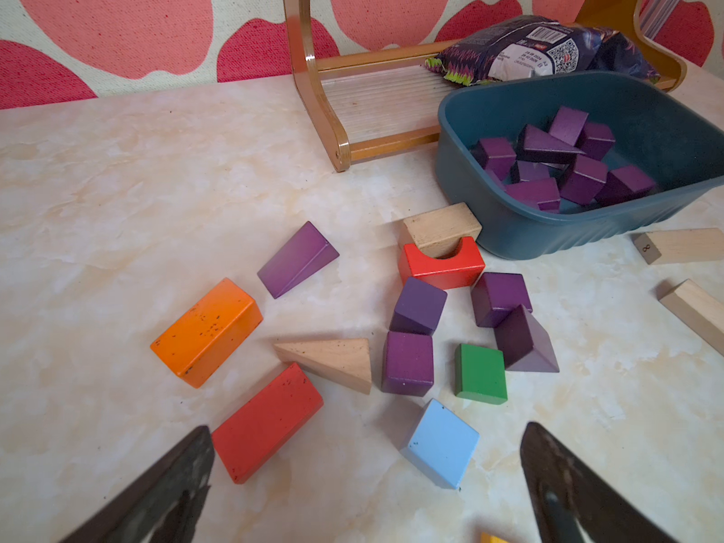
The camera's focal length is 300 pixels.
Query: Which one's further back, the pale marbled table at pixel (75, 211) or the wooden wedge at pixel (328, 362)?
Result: the pale marbled table
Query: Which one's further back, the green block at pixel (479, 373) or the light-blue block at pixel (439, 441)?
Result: the green block
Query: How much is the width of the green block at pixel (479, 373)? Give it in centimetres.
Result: approximately 3.2 cm
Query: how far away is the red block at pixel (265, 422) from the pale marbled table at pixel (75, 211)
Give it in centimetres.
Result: approximately 25.9 cm
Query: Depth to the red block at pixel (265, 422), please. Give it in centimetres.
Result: approximately 17.7 cm
